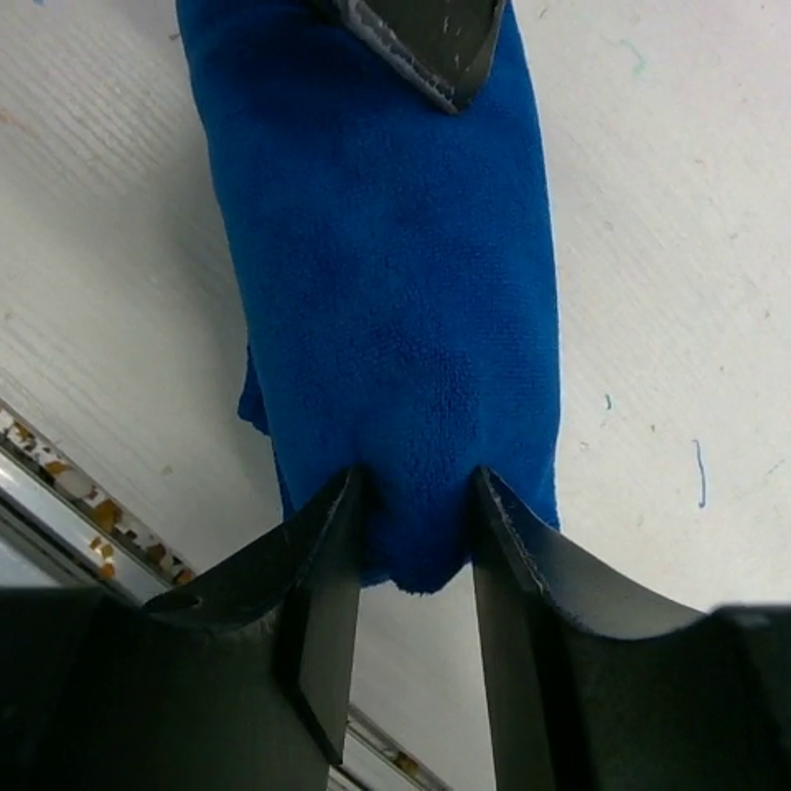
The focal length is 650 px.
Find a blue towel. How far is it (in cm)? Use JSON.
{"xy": [388, 223], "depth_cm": 14.2}
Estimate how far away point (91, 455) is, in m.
0.18
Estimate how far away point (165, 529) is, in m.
0.18
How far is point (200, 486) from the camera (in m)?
0.18
